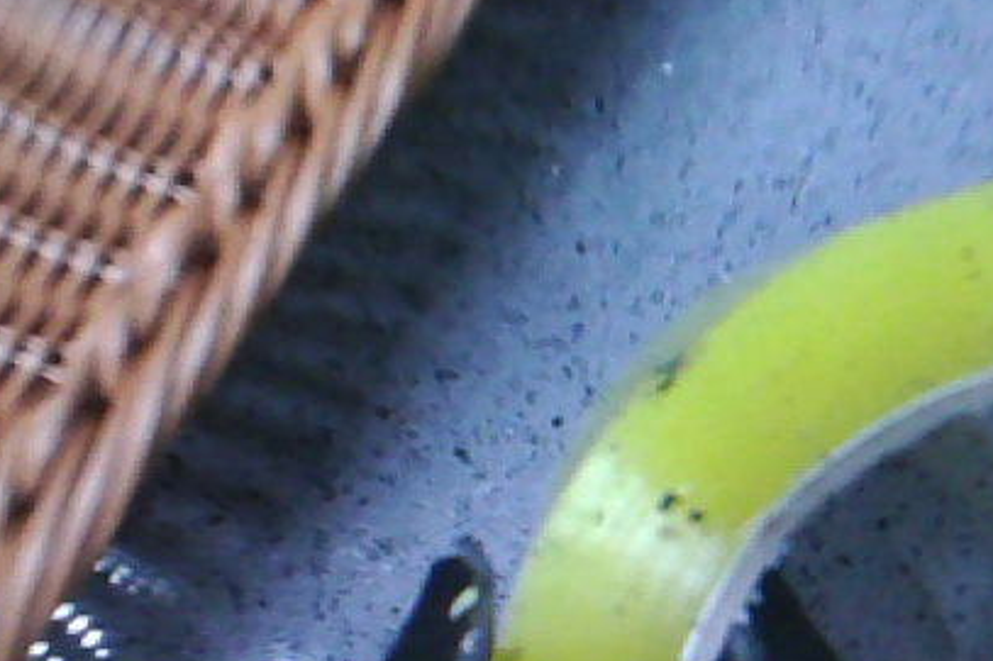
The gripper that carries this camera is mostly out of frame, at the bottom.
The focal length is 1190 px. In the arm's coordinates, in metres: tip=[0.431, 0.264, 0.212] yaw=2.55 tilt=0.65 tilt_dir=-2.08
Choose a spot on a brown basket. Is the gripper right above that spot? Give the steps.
Brown basket: pixel (108, 6)
Going straight down, the gripper lands at: (568, 640)
Gap right in the image ~ -0.083 m
Gap up in the image ~ 0.114 m
Image right, in the arm's axes = (cos(yaw), sin(yaw)) = (cos(2.55), sin(2.55)) = (-0.830, 0.558)
Image up, in the arm's axes = (-sin(yaw), cos(yaw)) = (-0.558, -0.830)
Move = gap right * image right + gap up * image up = -0.083 * (-0.830, 0.558) + 0.114 * (-0.558, -0.830) = (0.005, -0.141) m
Goal = tip + move = (0.431, 0.264) + (0.005, -0.141) = (0.436, 0.123) m
Distance to move = sqrt(0.005**2 + (-0.141)**2) = 0.141 m
Lined up (within 0.02 m)? 0.141 >= 0.02, so no
